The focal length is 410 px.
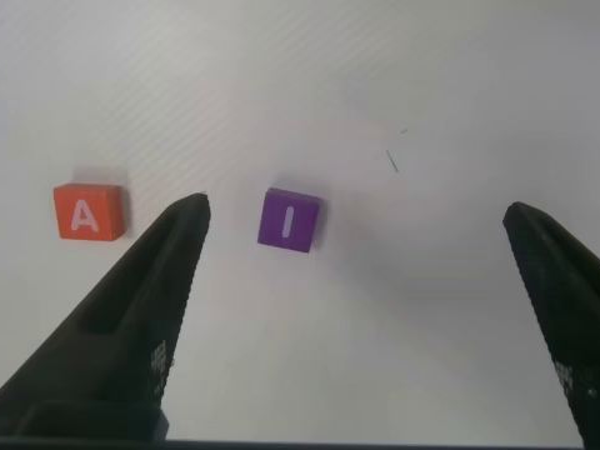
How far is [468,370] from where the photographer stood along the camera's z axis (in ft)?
0.833

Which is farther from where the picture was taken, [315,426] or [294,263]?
[315,426]

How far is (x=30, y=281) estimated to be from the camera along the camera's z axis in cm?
25.4

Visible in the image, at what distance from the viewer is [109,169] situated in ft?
0.757

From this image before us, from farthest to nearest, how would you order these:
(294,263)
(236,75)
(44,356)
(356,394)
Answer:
(356,394)
(294,263)
(236,75)
(44,356)

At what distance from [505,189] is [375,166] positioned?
74 mm

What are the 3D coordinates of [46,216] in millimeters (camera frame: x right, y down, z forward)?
(-145, -5, 241)

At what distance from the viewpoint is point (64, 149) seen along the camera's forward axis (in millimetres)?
229

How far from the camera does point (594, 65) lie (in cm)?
19.8

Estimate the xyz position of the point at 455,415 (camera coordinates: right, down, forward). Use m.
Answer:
(0.105, 0.128, 0.264)

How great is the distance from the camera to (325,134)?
217 millimetres

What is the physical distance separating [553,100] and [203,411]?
28.3cm

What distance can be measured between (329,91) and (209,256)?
0.379ft

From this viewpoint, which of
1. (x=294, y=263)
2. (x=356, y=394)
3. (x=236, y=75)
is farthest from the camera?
(x=356, y=394)

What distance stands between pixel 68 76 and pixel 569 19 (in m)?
0.257

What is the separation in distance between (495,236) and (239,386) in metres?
0.186

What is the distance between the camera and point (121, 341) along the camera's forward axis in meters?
0.078

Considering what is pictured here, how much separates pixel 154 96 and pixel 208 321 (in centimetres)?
13.4

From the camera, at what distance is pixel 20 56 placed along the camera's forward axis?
0.217m

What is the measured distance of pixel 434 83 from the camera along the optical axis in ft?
0.676

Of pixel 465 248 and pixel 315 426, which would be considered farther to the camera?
pixel 315 426

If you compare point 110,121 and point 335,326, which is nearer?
point 110,121

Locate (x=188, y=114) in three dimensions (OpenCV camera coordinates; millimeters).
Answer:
(-59, -59, 219)
